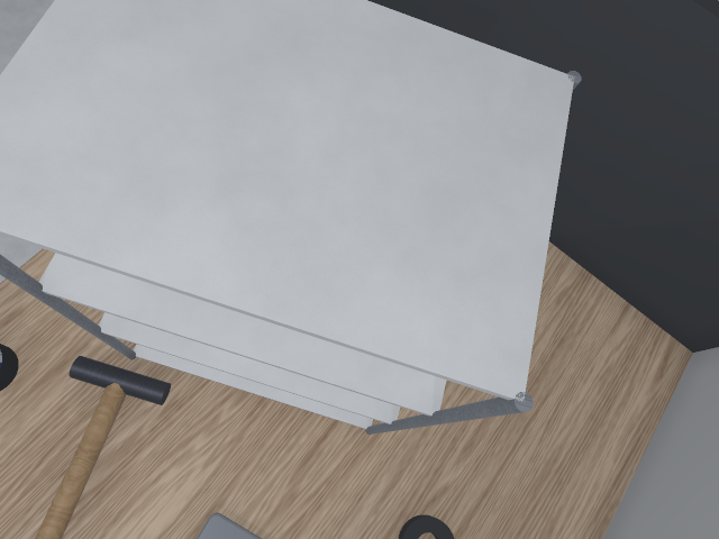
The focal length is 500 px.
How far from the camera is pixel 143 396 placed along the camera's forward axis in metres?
0.587

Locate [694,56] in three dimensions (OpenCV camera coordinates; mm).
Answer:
(309, -196, 461)

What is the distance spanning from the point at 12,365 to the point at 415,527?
50.7cm

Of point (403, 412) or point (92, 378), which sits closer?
point (92, 378)

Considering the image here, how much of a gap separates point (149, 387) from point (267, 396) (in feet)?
0.454

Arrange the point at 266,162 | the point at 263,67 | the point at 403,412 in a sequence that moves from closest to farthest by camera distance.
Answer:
the point at 266,162, the point at 263,67, the point at 403,412

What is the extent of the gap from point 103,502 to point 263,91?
51.3 cm

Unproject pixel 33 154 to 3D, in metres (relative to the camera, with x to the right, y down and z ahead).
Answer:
(-0.164, -0.058, 0.252)

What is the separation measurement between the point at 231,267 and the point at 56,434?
0.476 m

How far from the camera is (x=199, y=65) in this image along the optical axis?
0.938 ft

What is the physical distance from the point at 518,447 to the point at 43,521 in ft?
1.849

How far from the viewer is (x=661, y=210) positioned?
607 mm

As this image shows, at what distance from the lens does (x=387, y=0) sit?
63.9 cm

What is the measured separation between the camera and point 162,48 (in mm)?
286

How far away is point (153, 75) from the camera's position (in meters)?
0.279

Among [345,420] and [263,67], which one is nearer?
[263,67]

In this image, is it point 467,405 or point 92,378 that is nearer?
point 467,405

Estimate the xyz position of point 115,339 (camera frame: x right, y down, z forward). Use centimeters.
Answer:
(-26.0, 7.5, 53.2)

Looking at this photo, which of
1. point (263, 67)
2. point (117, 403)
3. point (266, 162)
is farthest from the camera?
point (117, 403)

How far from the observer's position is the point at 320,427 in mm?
630

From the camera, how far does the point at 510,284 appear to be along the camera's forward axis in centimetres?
27.3

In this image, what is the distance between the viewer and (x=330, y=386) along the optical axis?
19.97 inches

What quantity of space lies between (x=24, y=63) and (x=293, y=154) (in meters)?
0.151
